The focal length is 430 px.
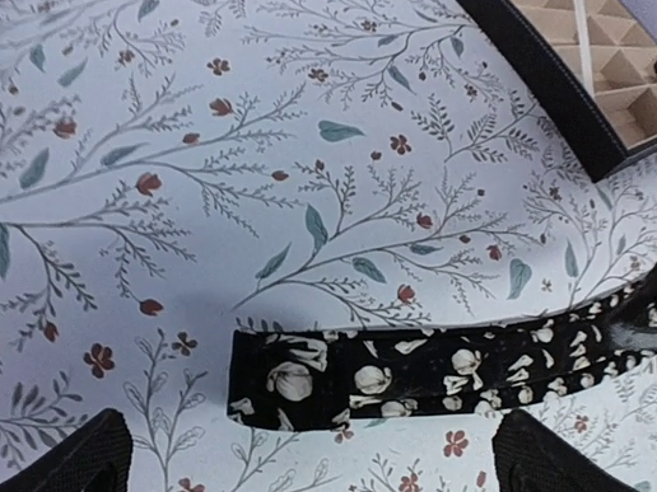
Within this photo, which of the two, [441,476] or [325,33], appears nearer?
[441,476]

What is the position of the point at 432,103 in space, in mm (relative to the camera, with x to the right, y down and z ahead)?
(84, -113, 327)

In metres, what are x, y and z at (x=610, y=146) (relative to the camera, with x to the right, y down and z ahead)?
(0.247, -0.082, 0.318)

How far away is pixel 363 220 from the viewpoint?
10.48 inches

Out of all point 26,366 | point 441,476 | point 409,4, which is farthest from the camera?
point 409,4

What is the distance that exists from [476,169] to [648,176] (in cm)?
25.6

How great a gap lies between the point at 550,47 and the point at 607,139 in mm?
101

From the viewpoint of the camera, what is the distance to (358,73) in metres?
0.32

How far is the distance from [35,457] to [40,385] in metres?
0.04

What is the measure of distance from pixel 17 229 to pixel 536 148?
39.3cm

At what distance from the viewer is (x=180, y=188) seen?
24.3cm

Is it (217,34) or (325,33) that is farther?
(325,33)

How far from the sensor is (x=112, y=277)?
21.3cm

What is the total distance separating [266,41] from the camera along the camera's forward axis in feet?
1.02

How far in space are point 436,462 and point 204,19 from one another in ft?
1.15

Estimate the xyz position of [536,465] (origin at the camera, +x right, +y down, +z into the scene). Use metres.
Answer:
(0.044, 0.046, 0.076)

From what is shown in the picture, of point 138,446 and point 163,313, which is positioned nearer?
point 138,446

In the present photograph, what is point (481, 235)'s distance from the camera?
0.940ft

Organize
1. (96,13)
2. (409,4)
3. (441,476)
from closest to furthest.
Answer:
1. (441,476)
2. (96,13)
3. (409,4)

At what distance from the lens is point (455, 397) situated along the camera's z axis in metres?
0.23

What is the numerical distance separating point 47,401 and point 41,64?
235 millimetres

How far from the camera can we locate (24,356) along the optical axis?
18.2 centimetres

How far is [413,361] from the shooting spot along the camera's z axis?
0.23 meters
